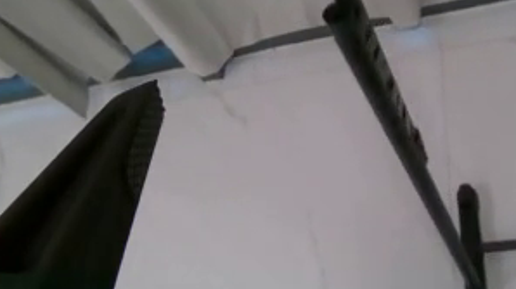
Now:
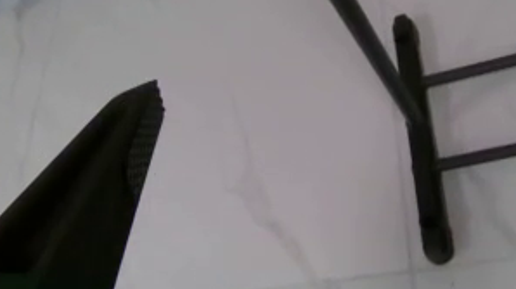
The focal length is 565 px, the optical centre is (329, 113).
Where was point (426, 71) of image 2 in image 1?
[485, 238]
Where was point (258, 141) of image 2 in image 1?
[333, 275]
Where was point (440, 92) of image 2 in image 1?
[495, 258]
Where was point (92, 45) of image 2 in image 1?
[188, 159]
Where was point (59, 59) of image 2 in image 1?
[157, 167]
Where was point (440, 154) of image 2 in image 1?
out of view
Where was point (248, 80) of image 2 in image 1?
[326, 217]
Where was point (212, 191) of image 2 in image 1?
out of view
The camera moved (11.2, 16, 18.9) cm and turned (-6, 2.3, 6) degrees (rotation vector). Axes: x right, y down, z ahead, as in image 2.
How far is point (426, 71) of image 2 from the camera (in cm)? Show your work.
In image 1: (485, 238)
Lens distortion: small
Corrected for the turn = (485, 238) rotated by (6, -2.3, -6) degrees = (467, 161)
Shift in y = 161 - 71 = 90 px
Pixels from centre = 161 - 113 = 48 px
Depth = (focal length * move down - pixels from centre * move ahead) / shift = (565 * 16 - 48 * 18.9) / 90 = (9040 - 907.2) / 90 = 8132.8 / 90 = 90.4 cm
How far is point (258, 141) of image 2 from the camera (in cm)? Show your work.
In image 1: (333, 275)
Lens distortion: small
Corrected for the turn = (333, 275) rotated by (6, -2.3, -6) degrees = (324, 213)
Shift in y = 213 - 141 = 72 px
Pixels from centre = 213 - 113 = 100 px
Depth = (focal length * move down - pixels from centre * move ahead) / shift = (565 * 16 - 100 * 18.9) / 72 = (9040 - 1890) / 72 = 7150 / 72 = 99.3 cm
